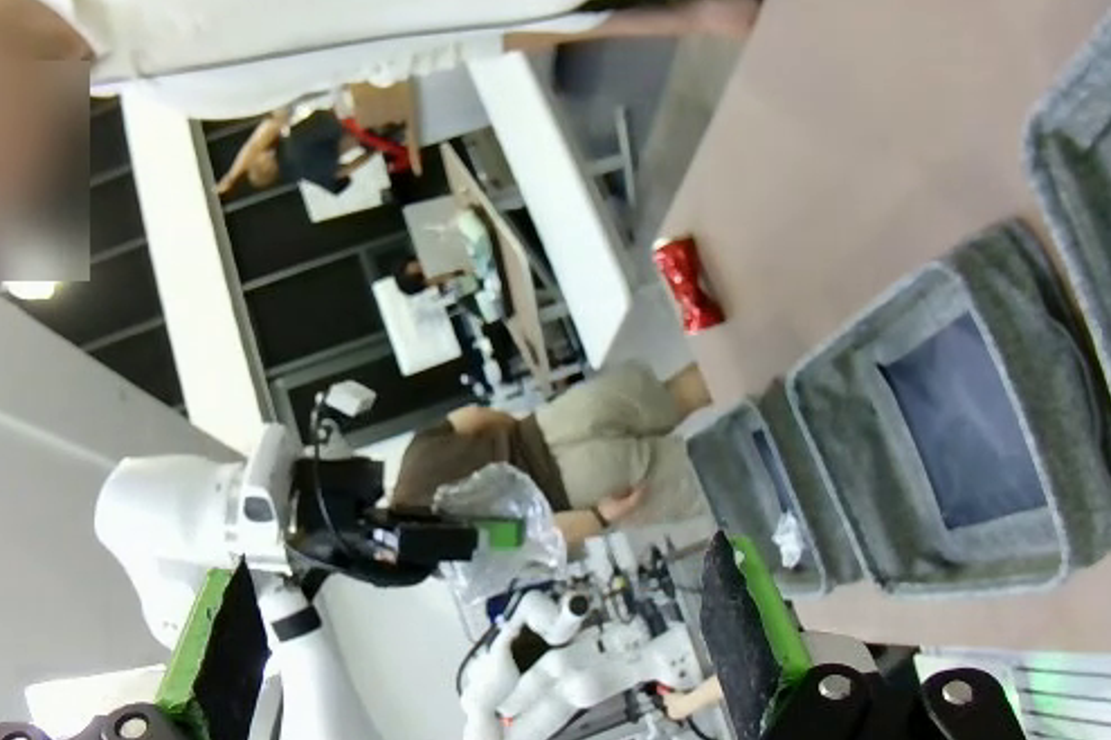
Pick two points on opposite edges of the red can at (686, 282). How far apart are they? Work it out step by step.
True span ≈ 11.7 cm
Edge pixels: (669, 238), (704, 326)
Span in the image = √((704 − 669)² + (326 − 238)²) = 95 px
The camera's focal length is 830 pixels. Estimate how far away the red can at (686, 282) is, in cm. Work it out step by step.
Distance = focal length × true span ÷ span in the image = 830 × 11.7 ÷ 95 = 102.2 cm
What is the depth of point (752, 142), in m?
0.771
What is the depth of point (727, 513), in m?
1.011
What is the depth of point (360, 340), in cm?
558.3
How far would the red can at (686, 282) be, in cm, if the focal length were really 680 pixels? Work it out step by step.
Distance = focal length × true span ÷ span in the image = 680 × 11.7 ÷ 95 = 83.7 cm
